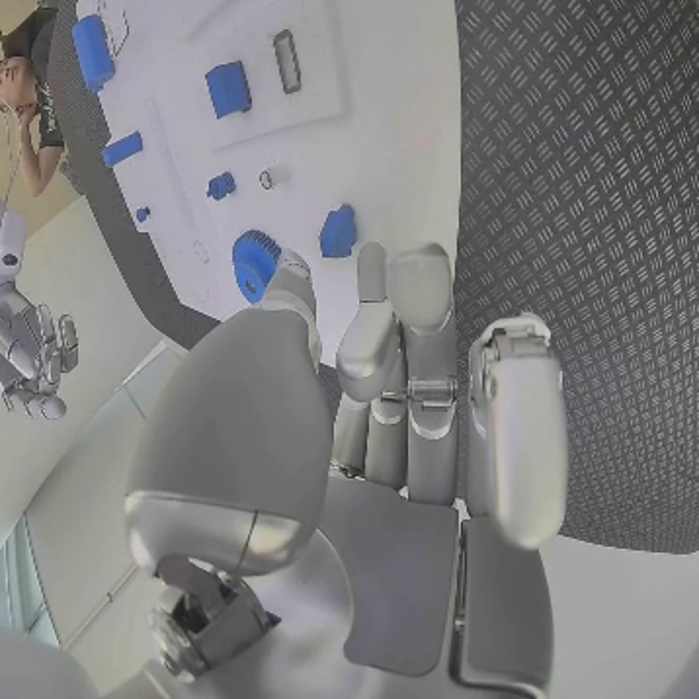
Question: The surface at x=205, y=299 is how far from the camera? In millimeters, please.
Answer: roughly 296 mm

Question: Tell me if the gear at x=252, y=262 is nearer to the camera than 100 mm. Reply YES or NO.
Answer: NO

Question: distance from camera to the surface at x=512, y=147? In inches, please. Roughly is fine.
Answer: roughly 3 in

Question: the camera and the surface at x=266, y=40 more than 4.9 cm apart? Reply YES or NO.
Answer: YES

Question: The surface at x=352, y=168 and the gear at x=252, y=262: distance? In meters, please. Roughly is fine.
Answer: roughly 0.10 m

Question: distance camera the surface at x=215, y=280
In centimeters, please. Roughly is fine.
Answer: roughly 26 cm

